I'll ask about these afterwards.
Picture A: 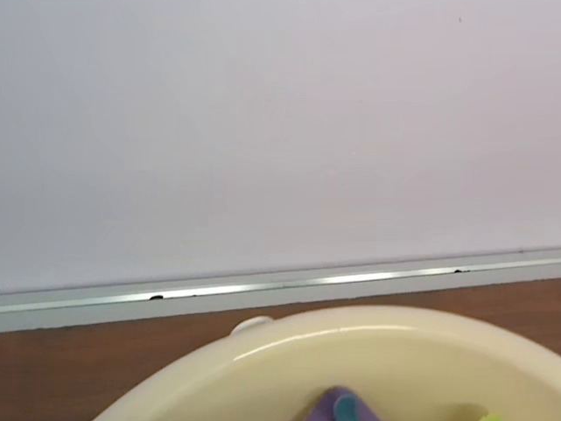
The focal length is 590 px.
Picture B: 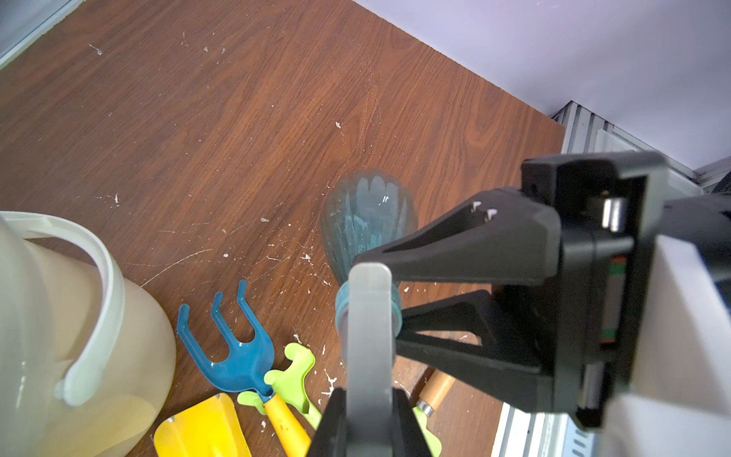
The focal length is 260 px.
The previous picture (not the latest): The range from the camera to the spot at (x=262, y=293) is 47.7 centimetres.
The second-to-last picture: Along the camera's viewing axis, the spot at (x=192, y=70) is 40.1 centimetres out.
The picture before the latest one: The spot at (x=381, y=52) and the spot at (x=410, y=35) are 2.2 centimetres apart.
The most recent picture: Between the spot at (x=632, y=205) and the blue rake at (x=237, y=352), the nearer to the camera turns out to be the spot at (x=632, y=205).
